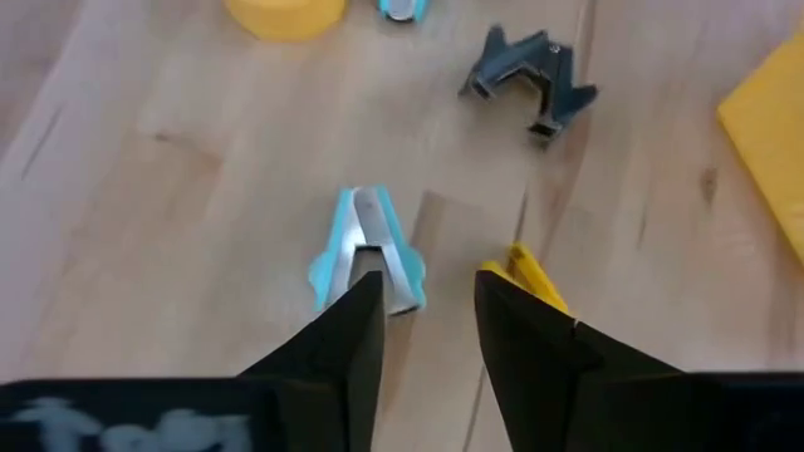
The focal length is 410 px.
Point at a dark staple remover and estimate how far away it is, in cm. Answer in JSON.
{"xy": [534, 58], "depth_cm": 17.9}
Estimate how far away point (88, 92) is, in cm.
18.1
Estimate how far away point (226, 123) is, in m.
0.18
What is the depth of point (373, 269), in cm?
16.2
